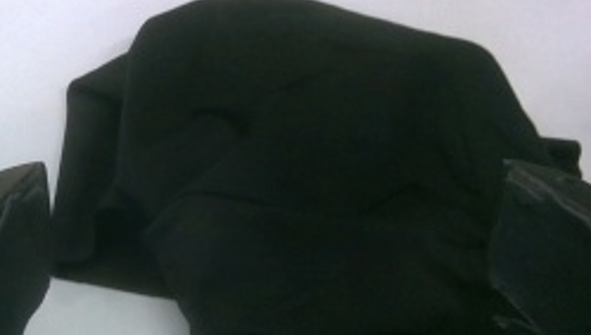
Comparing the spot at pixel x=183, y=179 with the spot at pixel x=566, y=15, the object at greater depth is the spot at pixel x=566, y=15.
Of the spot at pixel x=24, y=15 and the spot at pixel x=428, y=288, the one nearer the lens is the spot at pixel x=428, y=288.
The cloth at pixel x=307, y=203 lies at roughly 209 millimetres from the camera.
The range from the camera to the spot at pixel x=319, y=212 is 208 millimetres.
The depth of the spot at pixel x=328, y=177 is 217 millimetres.
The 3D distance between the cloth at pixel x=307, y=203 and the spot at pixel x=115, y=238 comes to 78 millimetres.
